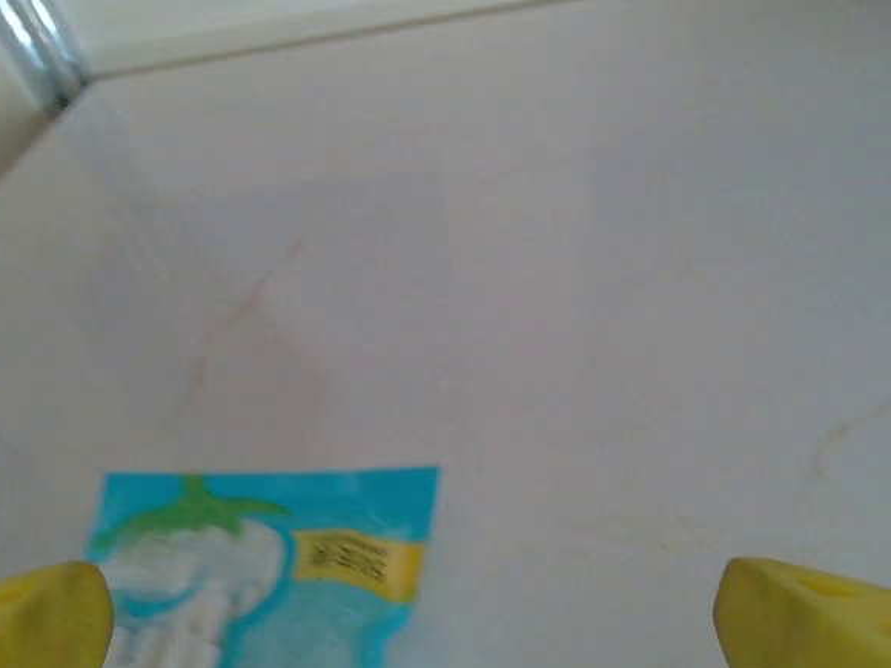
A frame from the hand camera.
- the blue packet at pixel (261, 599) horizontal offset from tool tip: 3 cm to the left.
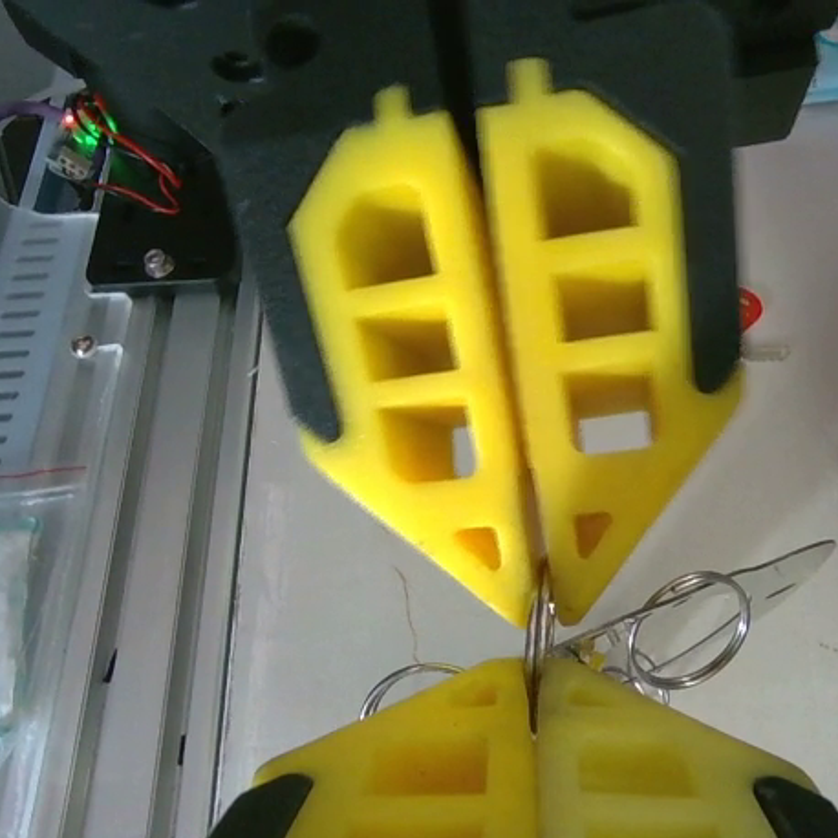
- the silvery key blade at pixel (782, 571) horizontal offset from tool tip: 10 cm to the right.
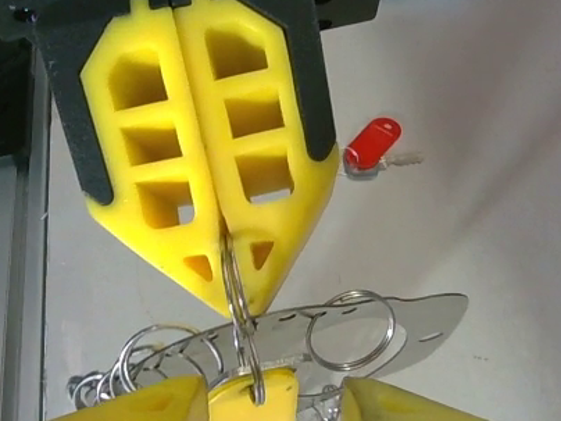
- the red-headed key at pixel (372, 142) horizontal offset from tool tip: 6 cm to the right.
